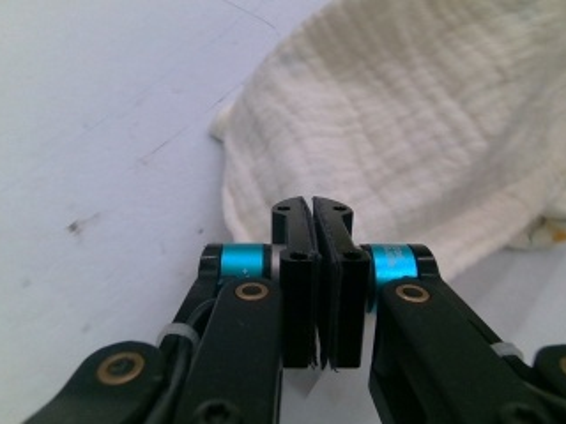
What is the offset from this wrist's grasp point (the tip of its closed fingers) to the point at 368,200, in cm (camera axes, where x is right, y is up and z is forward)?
(3.0, 1.2, 4.8)

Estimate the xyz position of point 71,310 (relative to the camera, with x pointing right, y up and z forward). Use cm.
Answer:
(-7.8, -3.6, 13.8)

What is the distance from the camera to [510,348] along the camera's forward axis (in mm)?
63

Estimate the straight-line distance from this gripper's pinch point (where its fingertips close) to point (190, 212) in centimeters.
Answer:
6.8

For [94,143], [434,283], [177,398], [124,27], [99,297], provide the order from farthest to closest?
[124,27] → [94,143] → [99,297] → [434,283] → [177,398]

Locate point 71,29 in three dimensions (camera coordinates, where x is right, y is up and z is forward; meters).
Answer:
(-0.128, 0.111, 0.226)

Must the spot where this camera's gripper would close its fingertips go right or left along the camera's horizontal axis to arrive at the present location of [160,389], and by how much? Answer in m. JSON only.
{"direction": "left", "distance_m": 0.023}

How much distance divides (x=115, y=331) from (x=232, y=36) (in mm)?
180

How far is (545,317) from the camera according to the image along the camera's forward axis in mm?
149

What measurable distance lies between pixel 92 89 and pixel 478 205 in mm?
198

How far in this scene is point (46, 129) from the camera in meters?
0.18

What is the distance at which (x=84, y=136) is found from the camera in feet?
0.60

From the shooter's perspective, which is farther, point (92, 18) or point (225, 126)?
point (92, 18)

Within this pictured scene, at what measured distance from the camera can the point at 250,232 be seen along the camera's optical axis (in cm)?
15.3

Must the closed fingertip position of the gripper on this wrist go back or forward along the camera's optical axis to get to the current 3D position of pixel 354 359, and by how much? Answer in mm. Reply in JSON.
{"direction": "back", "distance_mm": 30}

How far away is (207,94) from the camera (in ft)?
0.66

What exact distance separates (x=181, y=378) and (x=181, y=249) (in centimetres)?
10.1

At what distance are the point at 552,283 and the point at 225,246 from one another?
14.0 centimetres

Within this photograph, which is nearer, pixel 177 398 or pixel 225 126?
pixel 177 398

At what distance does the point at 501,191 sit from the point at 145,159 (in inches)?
6.30

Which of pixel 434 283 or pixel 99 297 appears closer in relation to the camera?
pixel 434 283

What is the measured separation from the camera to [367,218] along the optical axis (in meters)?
0.16

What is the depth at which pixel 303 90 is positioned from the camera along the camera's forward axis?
6.94 inches

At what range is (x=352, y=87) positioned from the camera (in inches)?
7.17

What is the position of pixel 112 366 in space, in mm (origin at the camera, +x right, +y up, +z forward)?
(-25, -23, 56)

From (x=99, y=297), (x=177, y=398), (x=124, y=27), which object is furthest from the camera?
(x=124, y=27)

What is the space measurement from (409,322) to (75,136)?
0.583 ft
